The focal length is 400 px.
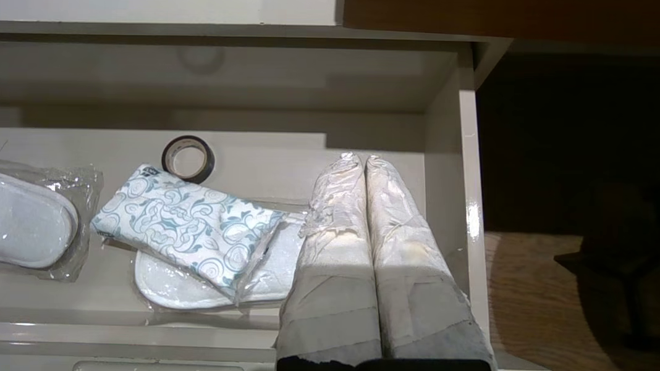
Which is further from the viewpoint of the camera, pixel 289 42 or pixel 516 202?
pixel 516 202

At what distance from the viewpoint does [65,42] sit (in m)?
0.38

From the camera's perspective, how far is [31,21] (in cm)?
34.2

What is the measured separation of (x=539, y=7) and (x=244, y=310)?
0.42m

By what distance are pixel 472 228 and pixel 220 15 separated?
0.966 ft

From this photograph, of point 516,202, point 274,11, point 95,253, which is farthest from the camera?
point 516,202

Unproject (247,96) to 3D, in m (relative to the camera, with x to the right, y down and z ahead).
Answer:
(-0.105, -0.112, 0.502)

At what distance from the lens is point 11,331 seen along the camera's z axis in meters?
0.33

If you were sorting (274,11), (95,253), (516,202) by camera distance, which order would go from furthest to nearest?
1. (516,202)
2. (95,253)
3. (274,11)

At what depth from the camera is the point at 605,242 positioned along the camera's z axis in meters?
0.96

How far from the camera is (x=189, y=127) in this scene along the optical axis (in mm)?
540

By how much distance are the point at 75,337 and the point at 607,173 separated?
1.15 meters

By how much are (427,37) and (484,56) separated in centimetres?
6.8

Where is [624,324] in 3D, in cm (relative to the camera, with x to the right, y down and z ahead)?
(69.4, 32.8, 91.6)

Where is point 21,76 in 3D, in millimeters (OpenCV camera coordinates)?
(-360, -128, 456)

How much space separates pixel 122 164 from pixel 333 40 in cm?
33.8

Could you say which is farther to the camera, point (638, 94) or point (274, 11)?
point (638, 94)

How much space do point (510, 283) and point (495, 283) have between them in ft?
0.12

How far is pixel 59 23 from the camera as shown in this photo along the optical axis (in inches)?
13.50

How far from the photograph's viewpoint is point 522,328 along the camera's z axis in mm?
896

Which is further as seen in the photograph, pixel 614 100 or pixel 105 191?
pixel 614 100

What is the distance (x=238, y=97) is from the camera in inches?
19.96

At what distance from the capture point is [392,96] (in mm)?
490
